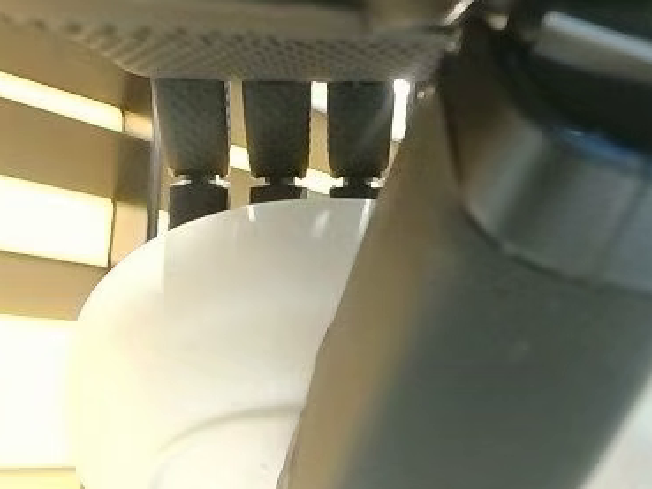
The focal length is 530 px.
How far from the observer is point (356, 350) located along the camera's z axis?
0.233 ft

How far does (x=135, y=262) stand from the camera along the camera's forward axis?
11.8cm

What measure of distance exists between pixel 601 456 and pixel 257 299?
0.197 ft

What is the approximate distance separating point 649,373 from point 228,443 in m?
0.068

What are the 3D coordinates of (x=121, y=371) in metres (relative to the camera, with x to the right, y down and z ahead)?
(-0.040, 0.025, 0.109)

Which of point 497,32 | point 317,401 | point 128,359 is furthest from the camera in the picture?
point 128,359

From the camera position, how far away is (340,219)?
0.331ft

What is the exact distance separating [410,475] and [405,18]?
0.055 m

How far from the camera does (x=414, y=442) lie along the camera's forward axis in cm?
6.8

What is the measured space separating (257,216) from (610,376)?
69mm

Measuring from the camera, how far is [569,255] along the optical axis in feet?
0.180

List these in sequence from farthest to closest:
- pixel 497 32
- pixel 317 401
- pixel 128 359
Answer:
pixel 128 359, pixel 317 401, pixel 497 32

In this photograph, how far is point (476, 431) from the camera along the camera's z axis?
0.216 ft

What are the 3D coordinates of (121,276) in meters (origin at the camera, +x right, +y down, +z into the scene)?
(-0.044, 0.007, 0.118)

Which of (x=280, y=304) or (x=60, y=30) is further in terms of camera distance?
(x=280, y=304)

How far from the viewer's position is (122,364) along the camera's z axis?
0.110m

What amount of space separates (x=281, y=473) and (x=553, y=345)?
53 mm

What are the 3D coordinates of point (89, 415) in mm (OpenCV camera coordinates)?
(-49, 35, 114)

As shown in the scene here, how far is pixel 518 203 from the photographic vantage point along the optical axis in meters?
0.054

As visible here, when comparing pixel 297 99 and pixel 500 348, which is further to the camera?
pixel 297 99

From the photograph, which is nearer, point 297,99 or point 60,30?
point 60,30

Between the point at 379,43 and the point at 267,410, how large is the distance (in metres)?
0.062

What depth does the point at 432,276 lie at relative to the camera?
2.36 inches
